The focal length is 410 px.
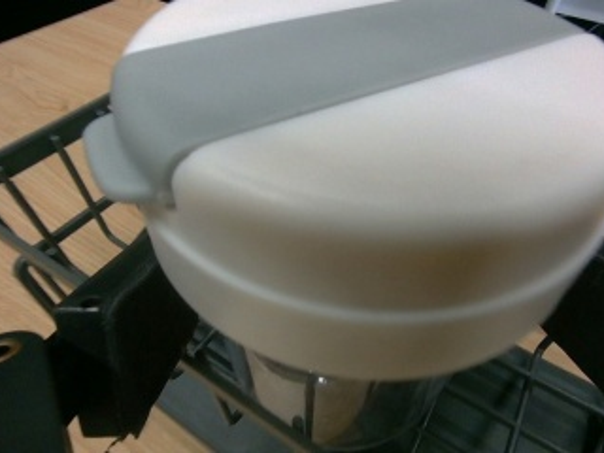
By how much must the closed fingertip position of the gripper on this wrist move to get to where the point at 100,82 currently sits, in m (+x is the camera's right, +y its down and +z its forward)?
(-0.190, -0.132, 0.254)

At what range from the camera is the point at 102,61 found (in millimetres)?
390

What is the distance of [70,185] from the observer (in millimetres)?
277

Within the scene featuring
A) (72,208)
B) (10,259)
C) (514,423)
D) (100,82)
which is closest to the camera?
(514,423)

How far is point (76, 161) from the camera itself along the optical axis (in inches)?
11.59

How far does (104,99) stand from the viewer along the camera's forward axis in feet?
0.528

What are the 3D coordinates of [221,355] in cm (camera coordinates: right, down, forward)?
(-3.5, 5.7, 18.2)

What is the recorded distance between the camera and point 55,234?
0.170 m

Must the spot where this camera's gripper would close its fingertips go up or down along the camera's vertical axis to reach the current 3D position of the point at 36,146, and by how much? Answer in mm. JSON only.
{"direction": "up", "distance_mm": 34}

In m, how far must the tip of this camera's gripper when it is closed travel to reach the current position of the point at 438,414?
0.079

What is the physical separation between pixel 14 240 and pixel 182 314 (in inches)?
2.66

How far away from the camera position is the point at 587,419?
0.468 ft

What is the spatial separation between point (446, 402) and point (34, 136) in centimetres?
17.4

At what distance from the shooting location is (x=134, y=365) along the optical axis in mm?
68

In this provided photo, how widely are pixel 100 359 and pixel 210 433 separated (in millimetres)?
120

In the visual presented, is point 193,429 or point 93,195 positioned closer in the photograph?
point 193,429

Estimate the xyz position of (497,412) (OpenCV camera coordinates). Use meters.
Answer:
(0.071, 0.068, 0.144)

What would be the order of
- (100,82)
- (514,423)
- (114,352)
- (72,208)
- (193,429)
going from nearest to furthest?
(114,352) → (514,423) → (193,429) → (72,208) → (100,82)

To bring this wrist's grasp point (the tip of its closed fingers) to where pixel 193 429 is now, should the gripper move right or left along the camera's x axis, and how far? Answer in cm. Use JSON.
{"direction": "left", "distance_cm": 5.9}

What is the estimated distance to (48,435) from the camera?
0.047m

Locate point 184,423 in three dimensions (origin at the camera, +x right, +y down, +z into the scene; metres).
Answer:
(-0.048, 0.080, 0.170)

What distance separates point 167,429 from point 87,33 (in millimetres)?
411

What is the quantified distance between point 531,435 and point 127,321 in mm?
144

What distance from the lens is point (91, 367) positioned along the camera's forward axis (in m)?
0.064

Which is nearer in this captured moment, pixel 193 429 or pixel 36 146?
pixel 36 146

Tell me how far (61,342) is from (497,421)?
14.4cm

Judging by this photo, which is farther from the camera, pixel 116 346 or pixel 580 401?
pixel 580 401
